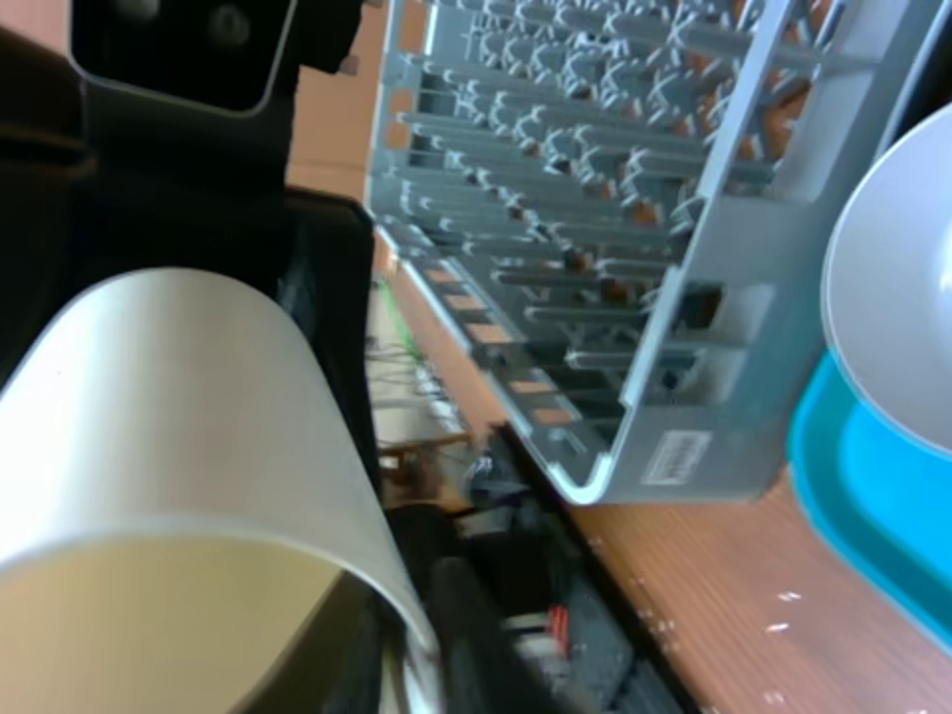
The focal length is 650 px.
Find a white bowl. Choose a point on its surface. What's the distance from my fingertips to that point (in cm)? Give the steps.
Where the fingertips would meet: pixel (404, 590), depth ≈ 9.5 cm
White bowl: pixel (933, 296), depth ≈ 25.1 cm
Forward = object depth − fingertip depth = 25.1 − 9.5 = 15.6 cm
Right of the fingertips ≈ 20.8 cm
Down from the fingertips ≈ -5.8 cm
Straight-line distance = √(forward² + right² + down²) = √(15.6² + 20.8² + (-5.8)²) = 26.6 cm
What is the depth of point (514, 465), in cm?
54.3
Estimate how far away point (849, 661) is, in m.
0.294
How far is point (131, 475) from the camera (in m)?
0.069
